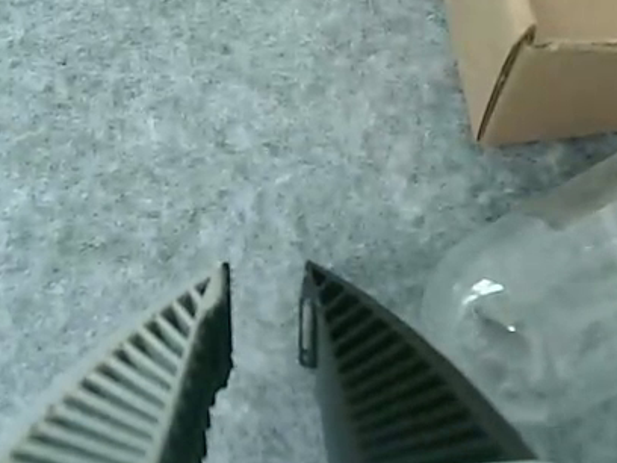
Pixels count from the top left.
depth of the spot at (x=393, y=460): 92 mm
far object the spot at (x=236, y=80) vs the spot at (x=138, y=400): the spot at (x=236, y=80)
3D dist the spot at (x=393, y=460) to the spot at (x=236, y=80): 140 mm
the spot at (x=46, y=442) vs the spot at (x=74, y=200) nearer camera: the spot at (x=46, y=442)
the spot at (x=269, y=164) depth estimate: 196 mm
